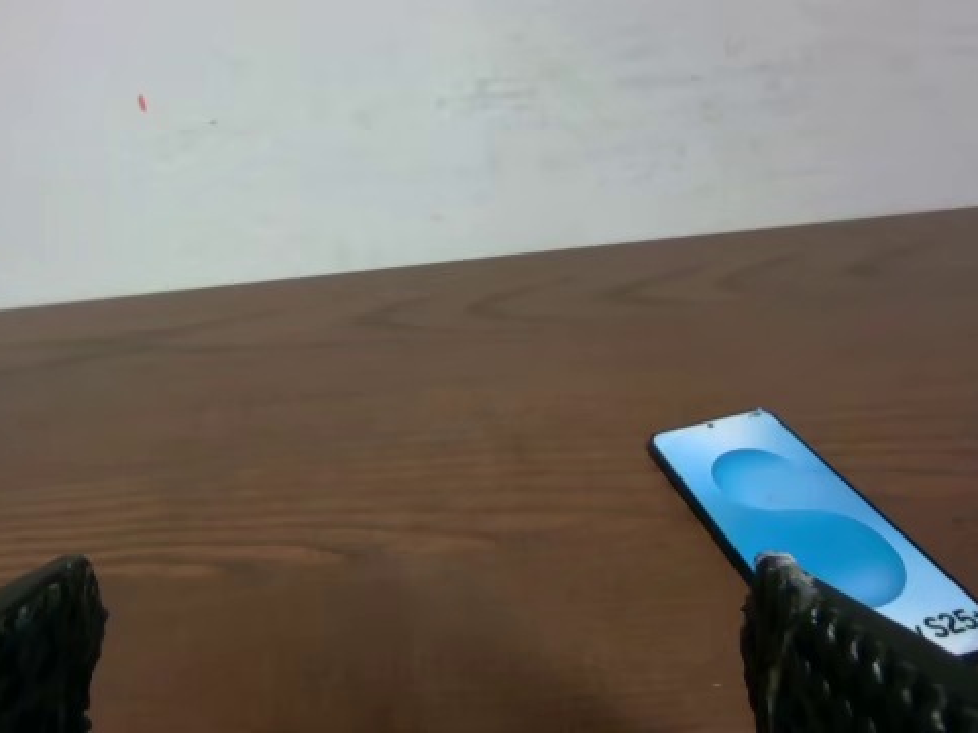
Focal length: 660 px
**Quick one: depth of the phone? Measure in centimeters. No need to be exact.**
32cm or so.

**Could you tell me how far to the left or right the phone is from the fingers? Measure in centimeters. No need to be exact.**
Should be 16cm right.

